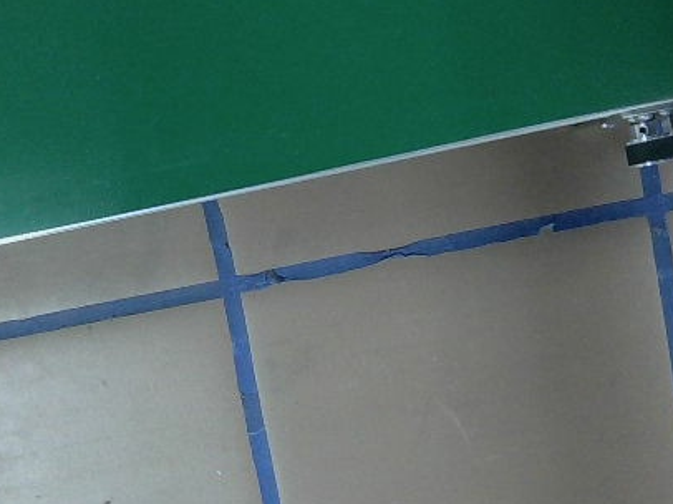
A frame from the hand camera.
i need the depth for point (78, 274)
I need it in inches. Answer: 16.8 in.
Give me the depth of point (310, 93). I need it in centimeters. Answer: 35.6 cm.
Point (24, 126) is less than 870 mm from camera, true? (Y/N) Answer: Y.
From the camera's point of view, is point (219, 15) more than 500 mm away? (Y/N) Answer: N.
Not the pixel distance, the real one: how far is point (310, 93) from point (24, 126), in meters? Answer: 0.135 m.
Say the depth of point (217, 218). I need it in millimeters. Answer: 430 mm.
